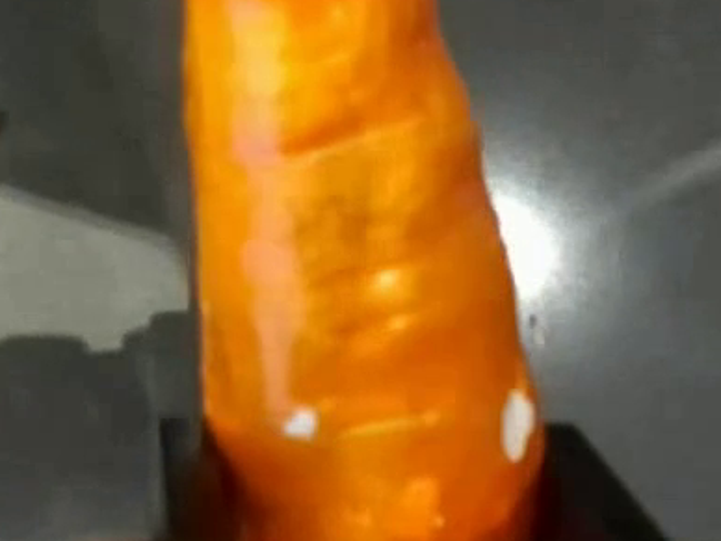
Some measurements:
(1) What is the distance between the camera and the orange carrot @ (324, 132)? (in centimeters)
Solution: 14.4 cm.
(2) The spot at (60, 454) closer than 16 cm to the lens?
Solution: No.
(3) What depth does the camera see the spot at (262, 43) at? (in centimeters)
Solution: 14.3 cm.
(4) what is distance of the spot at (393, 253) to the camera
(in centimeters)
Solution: 14.6 cm.
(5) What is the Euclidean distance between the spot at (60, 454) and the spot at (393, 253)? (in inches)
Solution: 4.4 in.
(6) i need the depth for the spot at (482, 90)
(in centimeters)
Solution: 24.2 cm.
